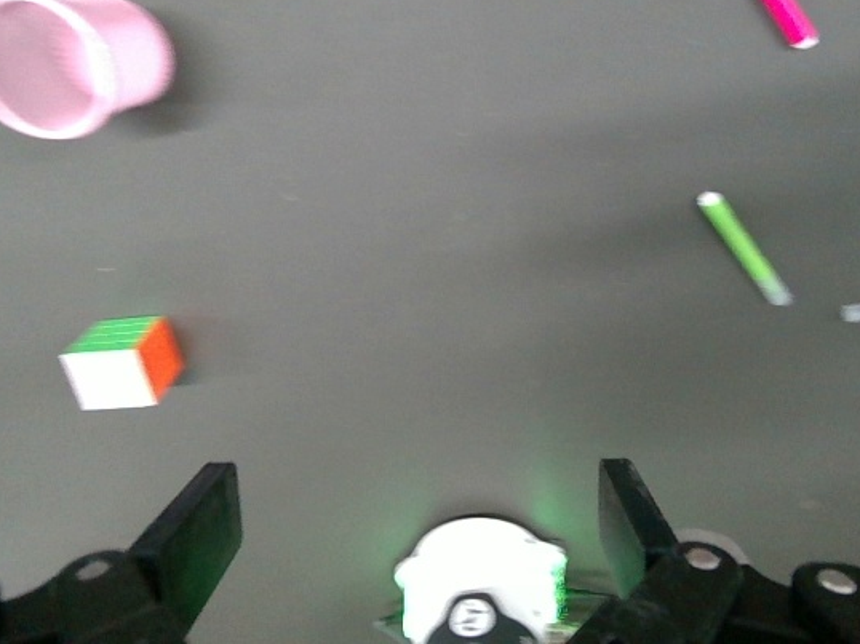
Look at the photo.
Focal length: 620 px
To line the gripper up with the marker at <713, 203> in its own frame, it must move 8.4 cm up.
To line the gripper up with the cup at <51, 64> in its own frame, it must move 18.3 cm up.
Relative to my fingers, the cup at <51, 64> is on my left.
